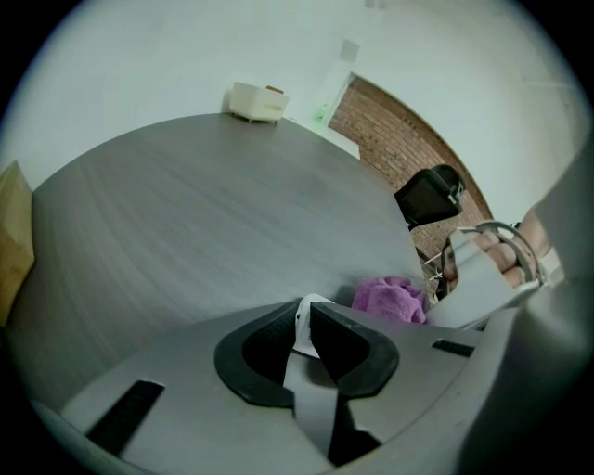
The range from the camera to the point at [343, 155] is 614 millimetres.
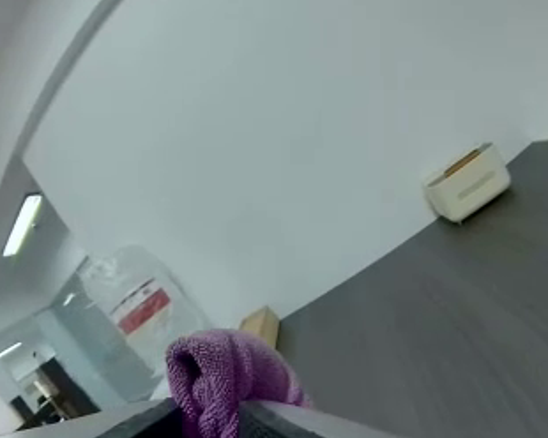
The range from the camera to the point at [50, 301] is 2867 millimetres.
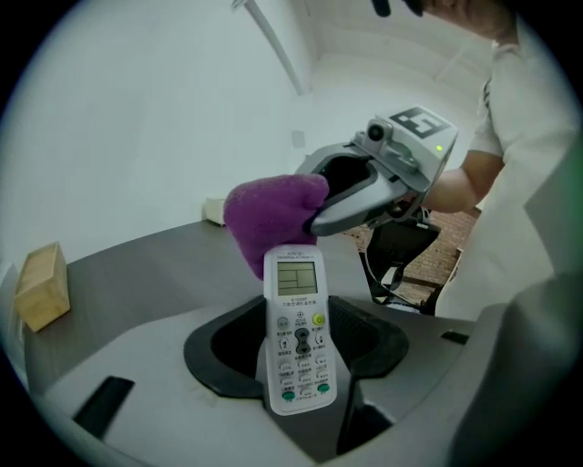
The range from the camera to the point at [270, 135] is 1018 millimetres.
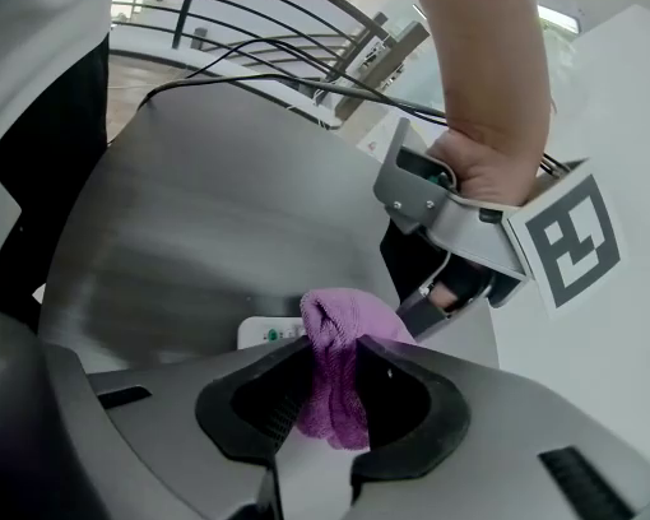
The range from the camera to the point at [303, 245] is 185 millimetres.
